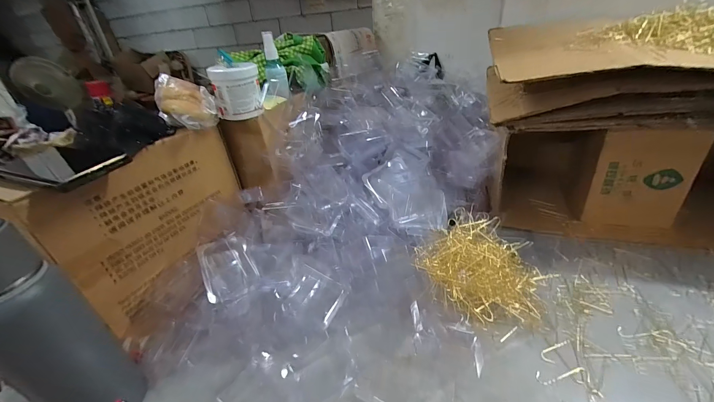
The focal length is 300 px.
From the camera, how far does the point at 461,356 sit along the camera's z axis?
1.293 ft

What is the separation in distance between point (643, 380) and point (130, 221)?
684 mm

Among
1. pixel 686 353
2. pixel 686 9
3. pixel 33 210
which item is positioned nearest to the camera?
pixel 33 210

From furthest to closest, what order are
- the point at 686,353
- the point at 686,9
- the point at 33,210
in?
the point at 686,9 > the point at 686,353 > the point at 33,210

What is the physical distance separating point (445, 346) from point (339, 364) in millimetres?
145

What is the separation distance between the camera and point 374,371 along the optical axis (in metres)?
0.394

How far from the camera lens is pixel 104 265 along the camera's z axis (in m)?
0.394

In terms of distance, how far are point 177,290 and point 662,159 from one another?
0.858 meters

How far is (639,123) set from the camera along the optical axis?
1.457 ft

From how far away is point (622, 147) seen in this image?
0.537 m

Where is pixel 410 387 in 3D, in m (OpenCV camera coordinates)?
(0.067, 0.233, 0.375)

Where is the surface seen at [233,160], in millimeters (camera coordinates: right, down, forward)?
(-229, -76, 558)

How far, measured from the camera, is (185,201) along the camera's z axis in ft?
1.600

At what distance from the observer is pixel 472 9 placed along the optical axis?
2.799ft

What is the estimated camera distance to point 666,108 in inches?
17.22

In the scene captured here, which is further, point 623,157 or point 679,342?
point 623,157

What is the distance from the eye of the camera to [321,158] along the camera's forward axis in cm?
57.3

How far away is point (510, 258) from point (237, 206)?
1.580 feet

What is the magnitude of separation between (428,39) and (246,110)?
68.3 centimetres

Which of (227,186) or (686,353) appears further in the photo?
(227,186)

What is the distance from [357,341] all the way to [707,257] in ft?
2.051

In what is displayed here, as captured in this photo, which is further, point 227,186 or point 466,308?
point 227,186

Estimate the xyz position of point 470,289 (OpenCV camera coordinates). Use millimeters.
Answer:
(164, 128, 435)
